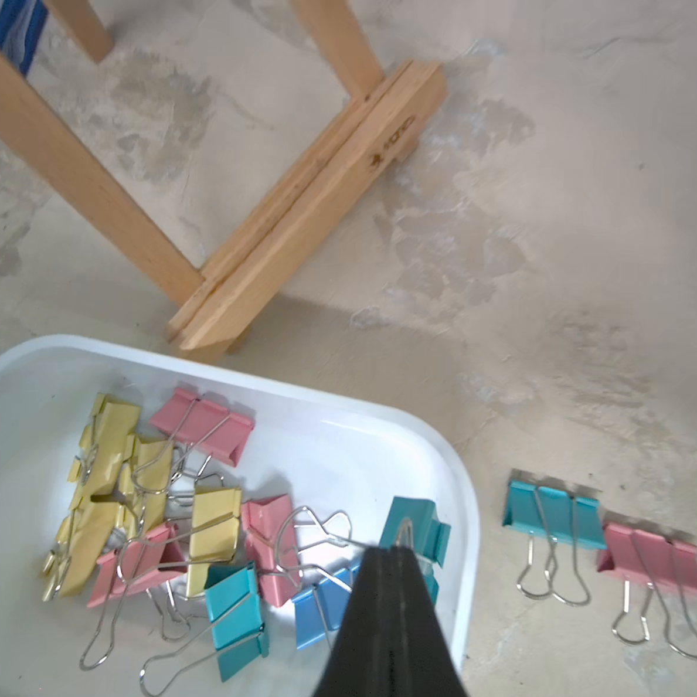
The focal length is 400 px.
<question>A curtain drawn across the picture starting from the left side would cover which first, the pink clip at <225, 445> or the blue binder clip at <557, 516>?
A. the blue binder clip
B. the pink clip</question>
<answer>B.</answer>
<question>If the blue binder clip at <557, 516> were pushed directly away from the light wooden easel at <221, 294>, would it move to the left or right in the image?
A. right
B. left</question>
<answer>A.</answer>
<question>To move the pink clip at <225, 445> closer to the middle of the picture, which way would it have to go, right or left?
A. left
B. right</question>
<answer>B.</answer>
